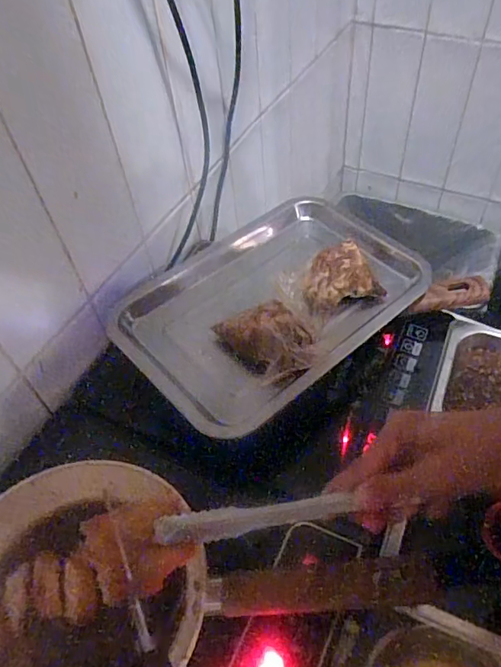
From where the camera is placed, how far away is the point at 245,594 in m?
0.395

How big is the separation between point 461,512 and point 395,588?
0.095 metres

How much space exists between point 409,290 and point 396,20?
64.2cm

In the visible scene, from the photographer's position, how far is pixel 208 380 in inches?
18.91

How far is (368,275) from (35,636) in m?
0.435

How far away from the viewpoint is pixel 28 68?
43.6cm

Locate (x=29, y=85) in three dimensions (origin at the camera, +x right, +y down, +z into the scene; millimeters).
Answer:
(-183, -207, 446)

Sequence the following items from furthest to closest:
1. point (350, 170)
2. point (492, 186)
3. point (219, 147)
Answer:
point (350, 170) > point (492, 186) > point (219, 147)

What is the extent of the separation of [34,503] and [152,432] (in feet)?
0.432

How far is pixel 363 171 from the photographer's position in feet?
3.737

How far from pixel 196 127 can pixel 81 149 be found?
14.9 cm

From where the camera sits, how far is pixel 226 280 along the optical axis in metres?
0.573

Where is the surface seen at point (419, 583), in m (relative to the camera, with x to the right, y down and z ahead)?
(0.146, 0.215, 0.412)

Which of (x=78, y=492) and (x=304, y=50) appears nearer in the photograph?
(x=78, y=492)

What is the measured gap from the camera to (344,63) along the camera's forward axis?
942 mm

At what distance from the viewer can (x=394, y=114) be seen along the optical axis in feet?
3.483

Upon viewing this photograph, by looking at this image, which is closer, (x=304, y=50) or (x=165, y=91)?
(x=165, y=91)

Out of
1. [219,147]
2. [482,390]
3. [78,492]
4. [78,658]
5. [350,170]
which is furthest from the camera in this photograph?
[350,170]

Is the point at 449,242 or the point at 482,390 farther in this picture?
the point at 449,242

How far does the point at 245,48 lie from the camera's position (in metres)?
1.124

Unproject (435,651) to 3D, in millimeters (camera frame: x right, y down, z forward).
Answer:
(158, 270, 404)

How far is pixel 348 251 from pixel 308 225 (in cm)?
9.9

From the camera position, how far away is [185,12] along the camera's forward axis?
0.551 metres
